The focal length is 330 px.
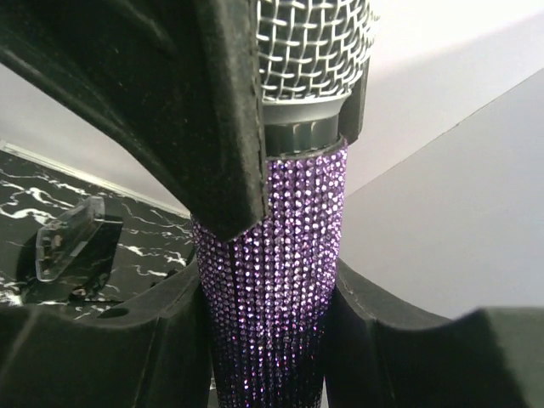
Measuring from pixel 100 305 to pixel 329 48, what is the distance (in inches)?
22.67

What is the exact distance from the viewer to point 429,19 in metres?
0.491

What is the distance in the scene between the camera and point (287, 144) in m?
0.070

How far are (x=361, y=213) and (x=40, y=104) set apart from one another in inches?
26.09

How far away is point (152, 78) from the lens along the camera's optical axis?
0.163 feet

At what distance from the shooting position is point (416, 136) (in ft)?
2.228

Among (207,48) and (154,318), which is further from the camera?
(154,318)

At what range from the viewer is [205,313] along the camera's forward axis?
0.331ft

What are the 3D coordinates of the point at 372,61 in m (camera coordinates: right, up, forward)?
(0.163, 0.236, 0.537)

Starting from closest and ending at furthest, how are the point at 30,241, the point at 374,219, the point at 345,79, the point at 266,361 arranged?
1. the point at 345,79
2. the point at 266,361
3. the point at 30,241
4. the point at 374,219

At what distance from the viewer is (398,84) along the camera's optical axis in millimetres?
577

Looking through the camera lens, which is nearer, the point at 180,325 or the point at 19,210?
the point at 180,325

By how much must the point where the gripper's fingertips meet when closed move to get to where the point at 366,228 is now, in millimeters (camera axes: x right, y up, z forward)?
(214, -27, 604)

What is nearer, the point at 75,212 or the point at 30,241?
the point at 75,212

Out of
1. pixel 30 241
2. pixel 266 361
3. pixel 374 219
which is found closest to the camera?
pixel 266 361

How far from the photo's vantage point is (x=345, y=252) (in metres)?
0.774

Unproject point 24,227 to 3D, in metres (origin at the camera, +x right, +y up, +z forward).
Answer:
(-0.383, -0.031, 0.508)

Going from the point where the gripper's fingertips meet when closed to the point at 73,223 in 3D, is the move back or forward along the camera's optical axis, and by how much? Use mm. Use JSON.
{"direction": "forward", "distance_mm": 259}

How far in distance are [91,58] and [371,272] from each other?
0.713m

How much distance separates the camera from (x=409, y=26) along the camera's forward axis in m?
0.496

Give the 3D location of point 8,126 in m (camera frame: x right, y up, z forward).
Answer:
(-0.453, 0.140, 0.566)

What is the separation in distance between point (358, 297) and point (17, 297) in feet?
1.768

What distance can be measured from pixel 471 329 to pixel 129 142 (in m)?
0.059

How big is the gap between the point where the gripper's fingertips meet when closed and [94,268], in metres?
0.398

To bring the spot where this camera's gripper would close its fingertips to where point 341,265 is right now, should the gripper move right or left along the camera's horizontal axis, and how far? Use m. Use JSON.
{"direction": "right", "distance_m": 0.025}

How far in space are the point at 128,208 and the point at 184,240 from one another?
128 mm

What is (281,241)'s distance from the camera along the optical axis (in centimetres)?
7.8
